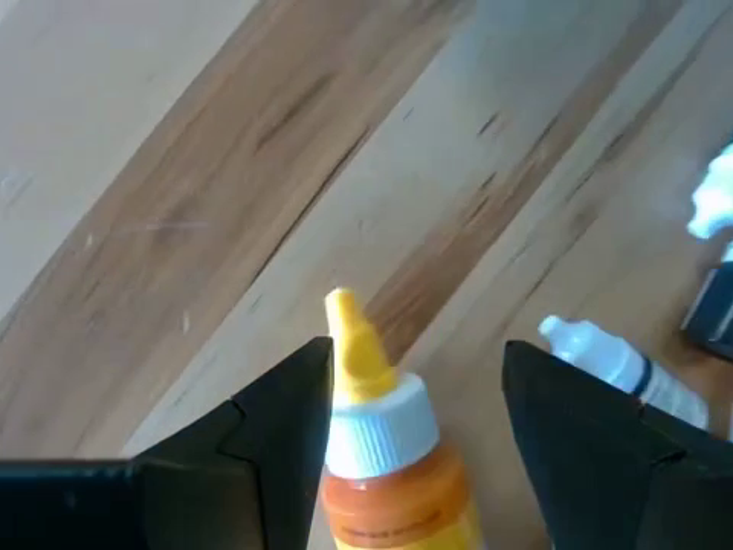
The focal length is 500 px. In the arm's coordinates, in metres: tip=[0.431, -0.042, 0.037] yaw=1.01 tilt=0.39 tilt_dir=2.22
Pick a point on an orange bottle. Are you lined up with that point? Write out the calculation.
Orange bottle: at (382, 457)
Going straight down, the gripper lands at: (405, 350)
Error right in the picture ~ -0.010 m
Error up in the picture ~ -0.020 m
Picture right, in the arm's axes = (cos(yaw), sin(yaw)) = (cos(1.01), sin(1.01)) = (0.532, 0.847)
Picture up, in the arm's axes = (-sin(yaw), cos(yaw)) = (-0.847, 0.532)
Move = error right * picture right + error up * picture up = -0.010 * (0.532, 0.847) + (-0.020) * (-0.847, 0.532) = (0.012, -0.019) m
Target = tip + move = (0.431, -0.042) + (0.012, -0.019) = (0.443, -0.061) m
Length of the move = sqrt(0.012**2 + (-0.019)**2) = 0.022 m
Lined up (within 0.02 m)? 0.022 >= 0.02, so no
